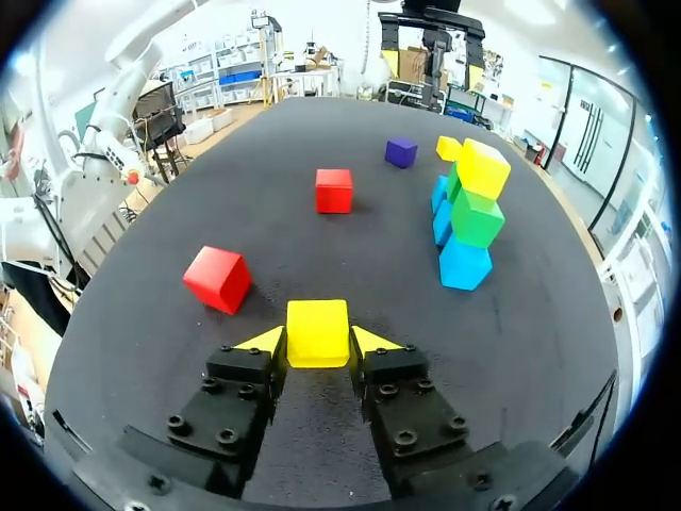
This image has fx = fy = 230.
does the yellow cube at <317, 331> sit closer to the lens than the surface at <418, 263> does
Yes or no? yes
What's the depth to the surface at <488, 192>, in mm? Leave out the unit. 124
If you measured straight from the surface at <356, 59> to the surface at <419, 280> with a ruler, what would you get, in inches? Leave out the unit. 164.0
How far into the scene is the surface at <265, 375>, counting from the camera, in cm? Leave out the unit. 6.3
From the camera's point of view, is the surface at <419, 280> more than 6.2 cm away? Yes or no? yes
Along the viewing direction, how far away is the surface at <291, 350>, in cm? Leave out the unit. 9.6
